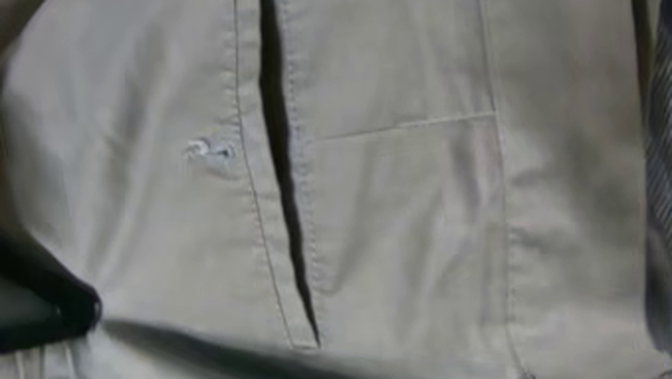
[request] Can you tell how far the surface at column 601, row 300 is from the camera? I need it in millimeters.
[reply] approximately 191 mm
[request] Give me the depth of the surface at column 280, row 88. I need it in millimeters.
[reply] approximately 245 mm
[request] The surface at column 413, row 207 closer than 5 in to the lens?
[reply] no
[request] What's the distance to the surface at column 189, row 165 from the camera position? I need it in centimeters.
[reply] approximately 26.0 cm
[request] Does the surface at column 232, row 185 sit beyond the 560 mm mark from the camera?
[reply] no
